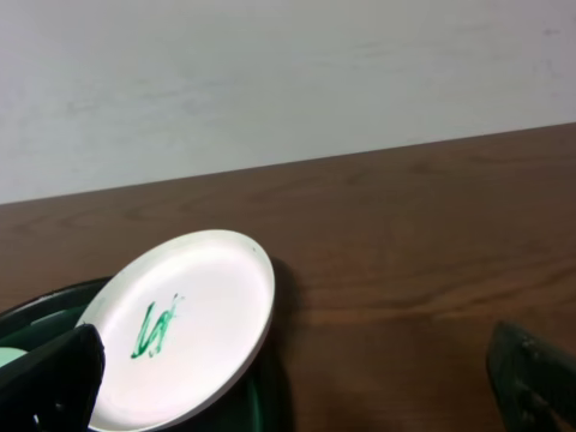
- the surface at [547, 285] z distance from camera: 30.7 cm.
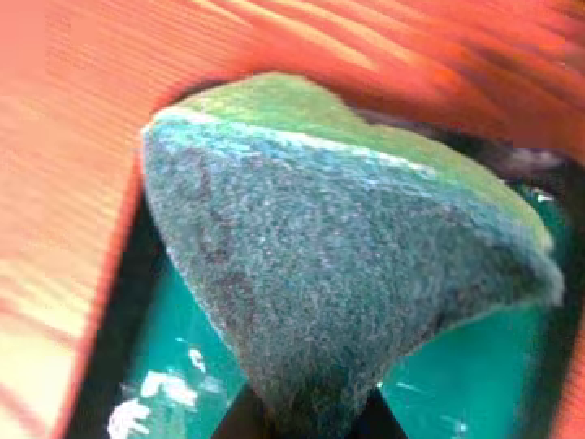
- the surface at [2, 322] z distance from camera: 28.5 cm.
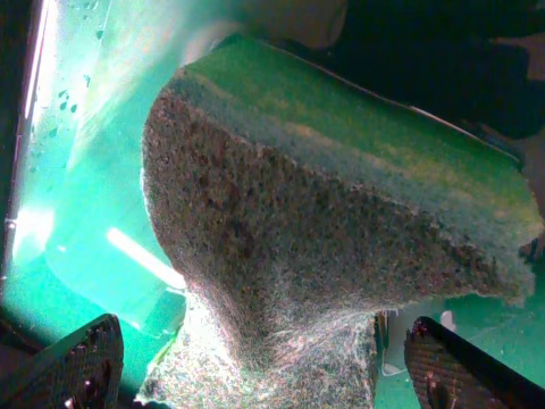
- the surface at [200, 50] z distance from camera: 7.8 cm.
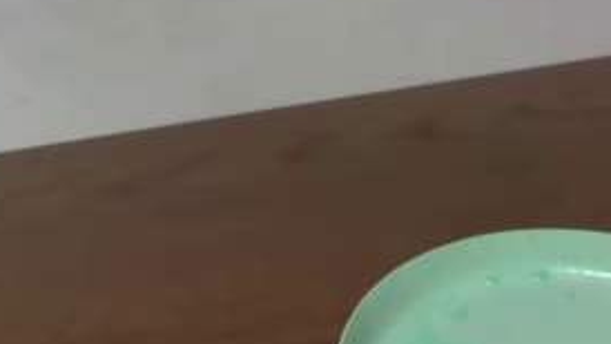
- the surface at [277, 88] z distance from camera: 60.9 cm.
